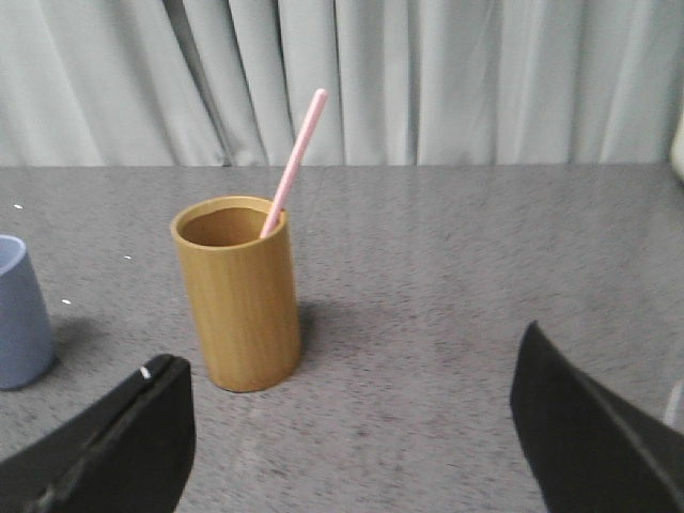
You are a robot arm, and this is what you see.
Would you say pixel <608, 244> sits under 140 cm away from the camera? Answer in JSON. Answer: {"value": true}
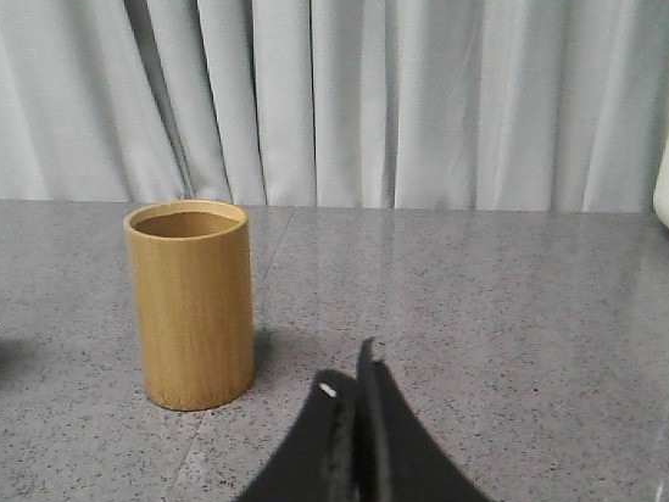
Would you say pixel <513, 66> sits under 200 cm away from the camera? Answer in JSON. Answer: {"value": true}
